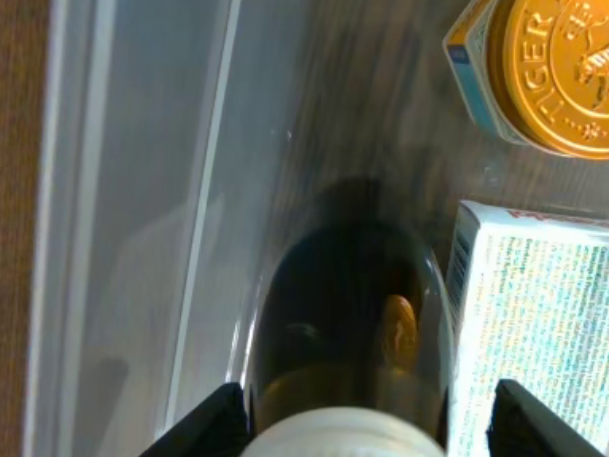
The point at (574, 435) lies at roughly 6.8 centimetres from the camera.
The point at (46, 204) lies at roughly 16.2 centimetres from the camera.
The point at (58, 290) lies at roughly 17.0 centimetres from the camera.
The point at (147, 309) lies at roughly 16.9 centimetres from the camera.
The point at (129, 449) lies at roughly 18.6 centimetres from the camera.
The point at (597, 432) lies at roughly 13.0 centimetres from the camera.
